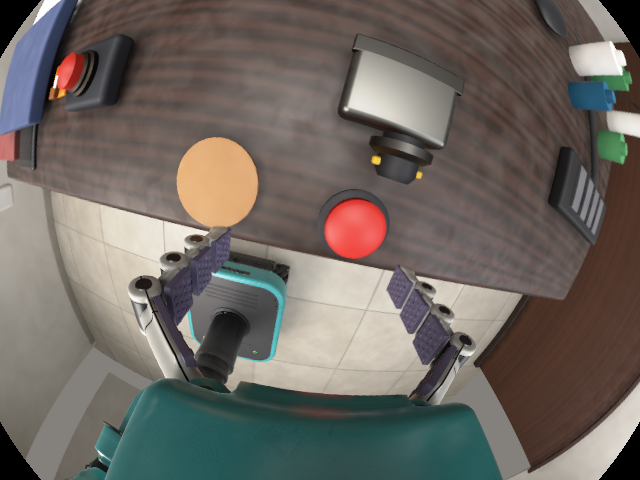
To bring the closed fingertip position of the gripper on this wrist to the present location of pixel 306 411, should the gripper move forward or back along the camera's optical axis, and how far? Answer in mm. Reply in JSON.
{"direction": "back", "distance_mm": 113}

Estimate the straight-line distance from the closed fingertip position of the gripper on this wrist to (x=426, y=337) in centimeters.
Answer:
8.6

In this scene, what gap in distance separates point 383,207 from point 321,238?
0.067m

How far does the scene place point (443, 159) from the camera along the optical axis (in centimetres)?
19.1

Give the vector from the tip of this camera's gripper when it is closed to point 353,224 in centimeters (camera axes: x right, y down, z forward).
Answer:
(3.4, -2.9, 4.7)

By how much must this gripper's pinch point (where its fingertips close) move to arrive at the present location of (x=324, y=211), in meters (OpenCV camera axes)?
(0.009, -0.041, 0.057)

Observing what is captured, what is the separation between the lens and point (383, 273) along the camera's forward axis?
1116 millimetres

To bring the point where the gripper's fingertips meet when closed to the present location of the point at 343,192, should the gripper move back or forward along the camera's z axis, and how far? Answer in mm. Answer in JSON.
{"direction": "forward", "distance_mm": 51}

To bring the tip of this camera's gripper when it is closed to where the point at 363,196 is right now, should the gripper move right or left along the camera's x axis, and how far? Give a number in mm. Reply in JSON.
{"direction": "right", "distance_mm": 45}

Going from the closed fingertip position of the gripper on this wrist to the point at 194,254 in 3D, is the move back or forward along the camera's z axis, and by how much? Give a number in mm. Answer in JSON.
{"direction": "back", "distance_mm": 51}

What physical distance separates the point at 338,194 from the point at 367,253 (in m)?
0.062

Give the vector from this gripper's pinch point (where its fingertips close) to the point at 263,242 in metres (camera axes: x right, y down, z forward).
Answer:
(-0.054, -0.012, 0.074)

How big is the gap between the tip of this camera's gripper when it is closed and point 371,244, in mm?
77

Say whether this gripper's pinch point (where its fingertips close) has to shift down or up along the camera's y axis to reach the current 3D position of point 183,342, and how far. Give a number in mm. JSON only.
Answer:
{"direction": "down", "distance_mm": 17}

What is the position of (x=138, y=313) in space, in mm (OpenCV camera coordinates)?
(-72, 29, 64)

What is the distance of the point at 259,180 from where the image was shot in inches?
7.77

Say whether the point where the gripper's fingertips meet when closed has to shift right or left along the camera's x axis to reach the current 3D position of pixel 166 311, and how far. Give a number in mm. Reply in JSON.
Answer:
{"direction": "left", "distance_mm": 49}

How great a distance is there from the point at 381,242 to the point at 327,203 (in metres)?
0.064

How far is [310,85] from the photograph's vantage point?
0.539ft

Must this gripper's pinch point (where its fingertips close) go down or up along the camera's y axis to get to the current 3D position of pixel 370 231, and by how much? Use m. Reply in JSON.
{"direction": "up", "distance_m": 0.022}
